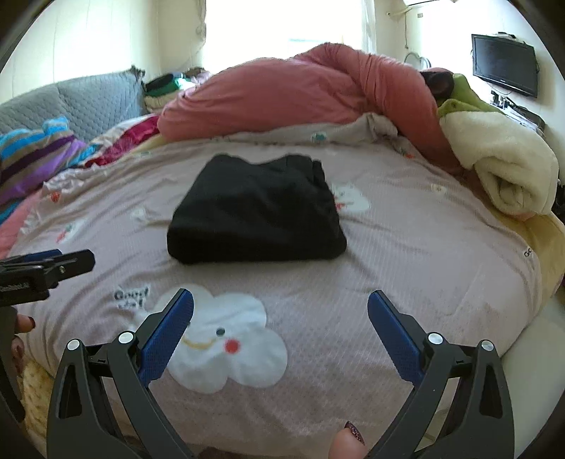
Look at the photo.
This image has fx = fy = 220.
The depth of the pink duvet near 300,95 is 51cm.
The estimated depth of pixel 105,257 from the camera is 24cm.
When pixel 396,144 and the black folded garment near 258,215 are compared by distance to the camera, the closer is the black folded garment near 258,215.
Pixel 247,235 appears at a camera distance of 22cm.
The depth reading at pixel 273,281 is 21cm.
